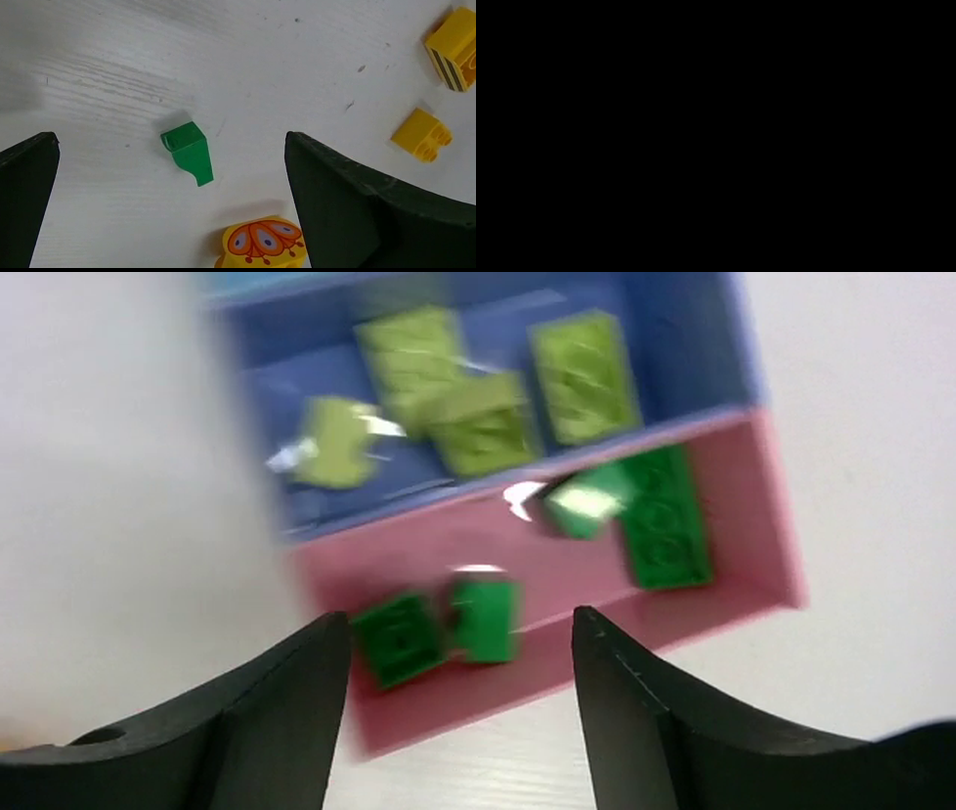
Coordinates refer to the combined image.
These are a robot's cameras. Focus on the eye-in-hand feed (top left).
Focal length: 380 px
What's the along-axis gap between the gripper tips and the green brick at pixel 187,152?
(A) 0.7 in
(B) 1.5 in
(A)
